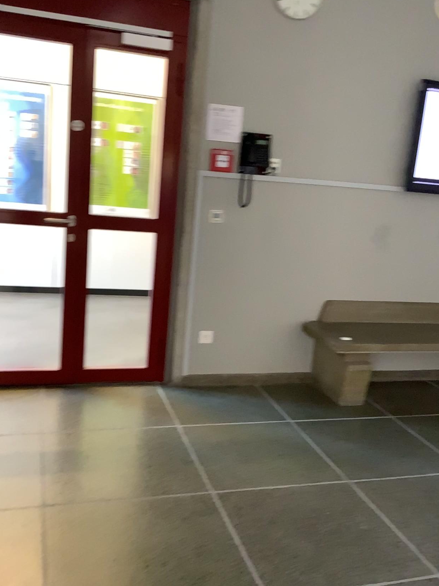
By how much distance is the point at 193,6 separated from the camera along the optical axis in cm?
336

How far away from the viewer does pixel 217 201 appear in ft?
12.0

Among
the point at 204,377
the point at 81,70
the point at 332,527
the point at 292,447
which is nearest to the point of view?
the point at 332,527

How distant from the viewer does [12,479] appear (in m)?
2.49

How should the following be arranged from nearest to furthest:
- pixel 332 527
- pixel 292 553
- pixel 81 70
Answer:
pixel 292 553 < pixel 332 527 < pixel 81 70

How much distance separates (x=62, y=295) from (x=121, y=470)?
1268 millimetres

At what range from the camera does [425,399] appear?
154 inches

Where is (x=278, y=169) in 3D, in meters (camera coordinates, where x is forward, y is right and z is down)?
(3.73, 0.39, -0.81)

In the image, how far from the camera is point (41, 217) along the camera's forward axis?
3.42m

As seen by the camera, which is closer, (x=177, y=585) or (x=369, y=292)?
(x=177, y=585)

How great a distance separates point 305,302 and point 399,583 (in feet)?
7.09

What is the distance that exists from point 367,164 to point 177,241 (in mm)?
1414

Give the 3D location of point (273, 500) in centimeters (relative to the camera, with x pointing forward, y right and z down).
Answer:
(253, 24, 92)

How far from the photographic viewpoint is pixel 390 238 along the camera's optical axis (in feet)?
13.4

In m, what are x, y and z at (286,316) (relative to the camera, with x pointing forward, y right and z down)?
(3.98, 0.47, 0.16)

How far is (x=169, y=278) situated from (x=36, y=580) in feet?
6.82

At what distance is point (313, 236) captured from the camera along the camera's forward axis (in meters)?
3.90

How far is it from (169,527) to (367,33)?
10.4 ft

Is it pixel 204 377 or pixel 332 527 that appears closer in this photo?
pixel 332 527

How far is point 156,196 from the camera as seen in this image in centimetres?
356

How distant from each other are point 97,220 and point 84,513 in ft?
5.99

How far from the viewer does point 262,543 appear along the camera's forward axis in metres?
2.23
